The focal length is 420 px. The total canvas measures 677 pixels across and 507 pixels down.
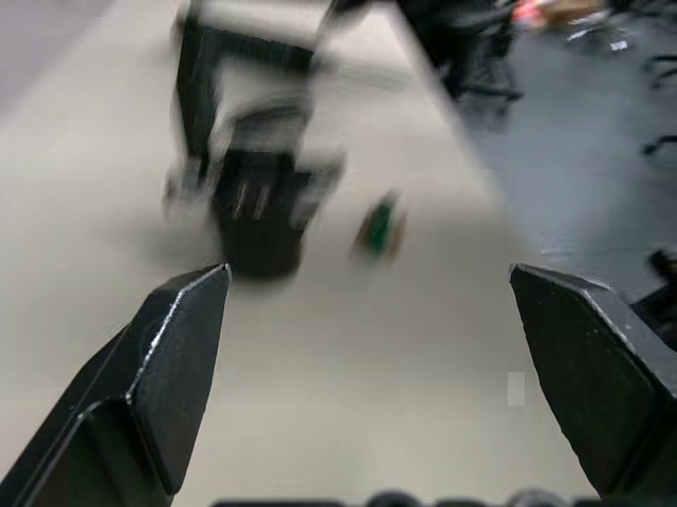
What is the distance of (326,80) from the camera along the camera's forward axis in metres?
0.43

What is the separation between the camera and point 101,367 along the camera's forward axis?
6.0cm

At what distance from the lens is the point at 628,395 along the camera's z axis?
0.205 feet

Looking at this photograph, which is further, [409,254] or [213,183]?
[409,254]

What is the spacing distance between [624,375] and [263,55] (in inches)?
17.51

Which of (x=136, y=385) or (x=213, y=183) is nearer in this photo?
(x=136, y=385)

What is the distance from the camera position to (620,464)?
0.213 ft

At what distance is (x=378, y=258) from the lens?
0.25m

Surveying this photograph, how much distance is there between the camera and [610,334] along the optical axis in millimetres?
66

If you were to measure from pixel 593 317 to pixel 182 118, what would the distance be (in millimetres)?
170

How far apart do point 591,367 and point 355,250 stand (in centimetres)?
18.9

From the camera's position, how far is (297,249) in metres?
0.23

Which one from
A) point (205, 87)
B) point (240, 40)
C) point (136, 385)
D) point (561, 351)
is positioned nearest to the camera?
point (136, 385)

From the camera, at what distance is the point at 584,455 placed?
73mm

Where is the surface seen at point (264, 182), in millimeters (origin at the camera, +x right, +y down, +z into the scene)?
(-34, -33, 201)

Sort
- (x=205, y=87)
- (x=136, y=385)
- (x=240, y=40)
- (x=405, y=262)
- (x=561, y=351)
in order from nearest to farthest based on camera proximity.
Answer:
1. (x=136, y=385)
2. (x=561, y=351)
3. (x=205, y=87)
4. (x=405, y=262)
5. (x=240, y=40)

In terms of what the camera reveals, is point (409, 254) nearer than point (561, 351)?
No

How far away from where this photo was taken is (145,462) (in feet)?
0.20

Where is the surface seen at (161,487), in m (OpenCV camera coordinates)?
(-0.028, 0.039, 0.066)

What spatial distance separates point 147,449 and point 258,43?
442 millimetres

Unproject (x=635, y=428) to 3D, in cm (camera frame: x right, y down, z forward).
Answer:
(4.5, 2.7, 6.2)
